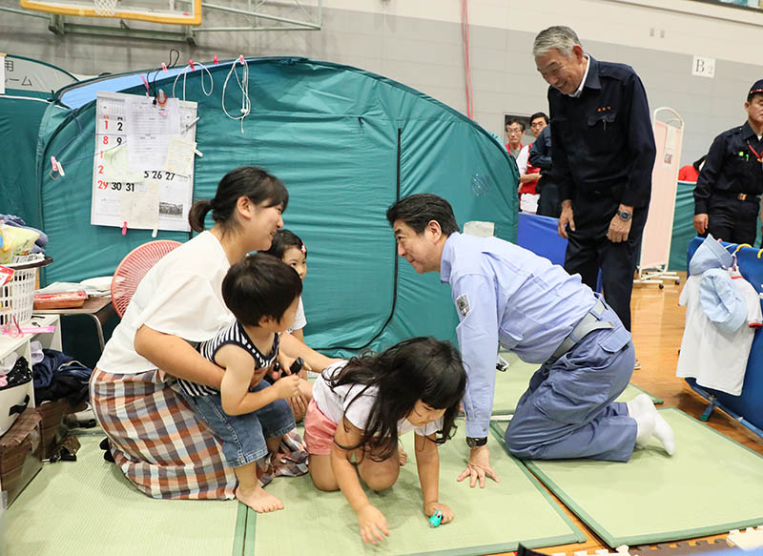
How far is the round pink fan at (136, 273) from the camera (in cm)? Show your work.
Edge pixels: (177, 241), (117, 313)
Real size ≈ 36.5 cm
Size in pixels = sqrt((177 - 117)^2 + (313 - 241)^2) = 94 px
Focal length ≈ 550 px
Distance = focal length * real size / size in pixels = 550 * 36.5 / 94 = 213.6 cm
